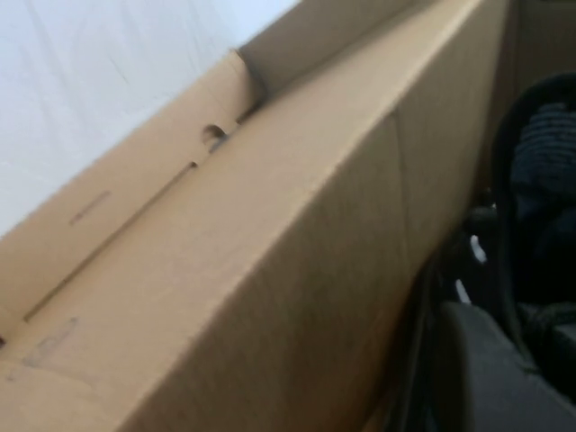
the spot at (19, 115) depth estimate (inches):
11.2
the spot at (90, 92) depth beyond the spot at (13, 22) (inches):
1.7
sensor-to-spot at (325, 58) distance (inches):
13.5
